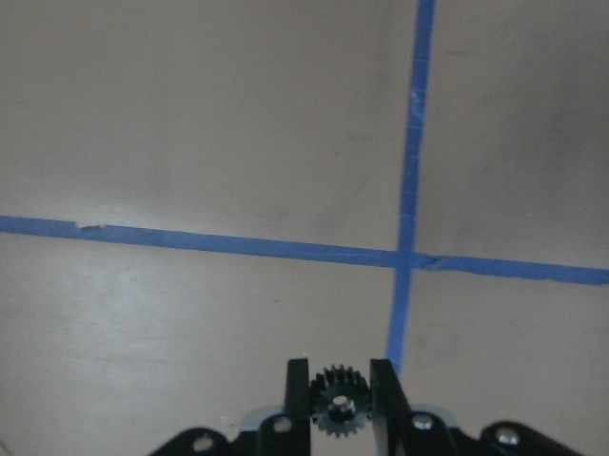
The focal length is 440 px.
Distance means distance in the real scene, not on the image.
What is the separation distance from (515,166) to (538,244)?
48 mm

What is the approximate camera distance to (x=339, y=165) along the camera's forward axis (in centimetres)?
25.4

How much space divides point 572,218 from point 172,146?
23.6 cm

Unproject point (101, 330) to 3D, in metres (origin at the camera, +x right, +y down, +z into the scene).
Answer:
(-0.121, 0.060, 0.261)

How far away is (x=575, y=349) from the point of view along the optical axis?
0.874 ft

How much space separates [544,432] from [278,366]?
169 millimetres

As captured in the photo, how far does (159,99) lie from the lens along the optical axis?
9.82 inches

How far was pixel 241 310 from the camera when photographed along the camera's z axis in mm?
261

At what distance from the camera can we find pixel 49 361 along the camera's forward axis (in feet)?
0.862

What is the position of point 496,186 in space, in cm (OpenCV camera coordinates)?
(11.0, -2.4, 25.7)

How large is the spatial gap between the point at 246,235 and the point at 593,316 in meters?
0.213

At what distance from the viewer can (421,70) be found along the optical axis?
0.820ft

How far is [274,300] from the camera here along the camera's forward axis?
10.28 inches

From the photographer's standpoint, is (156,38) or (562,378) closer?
(156,38)

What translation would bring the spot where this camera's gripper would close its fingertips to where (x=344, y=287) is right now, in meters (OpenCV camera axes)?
(0.011, -0.023, 0.101)

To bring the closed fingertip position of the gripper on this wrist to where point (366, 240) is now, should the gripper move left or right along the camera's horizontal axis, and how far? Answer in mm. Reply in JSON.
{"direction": "right", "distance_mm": 23}

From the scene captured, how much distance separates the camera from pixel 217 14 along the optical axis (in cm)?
24.6

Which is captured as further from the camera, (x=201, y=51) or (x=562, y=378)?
(x=562, y=378)

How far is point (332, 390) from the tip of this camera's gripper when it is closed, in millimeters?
6

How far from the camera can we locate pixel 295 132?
25.2 centimetres

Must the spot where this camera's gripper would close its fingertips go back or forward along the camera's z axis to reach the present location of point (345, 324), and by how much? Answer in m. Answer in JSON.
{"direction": "forward", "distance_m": 0.103}

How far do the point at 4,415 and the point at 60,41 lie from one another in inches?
8.81

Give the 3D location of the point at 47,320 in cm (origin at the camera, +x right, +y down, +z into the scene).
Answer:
(-15.3, 5.5, 26.0)
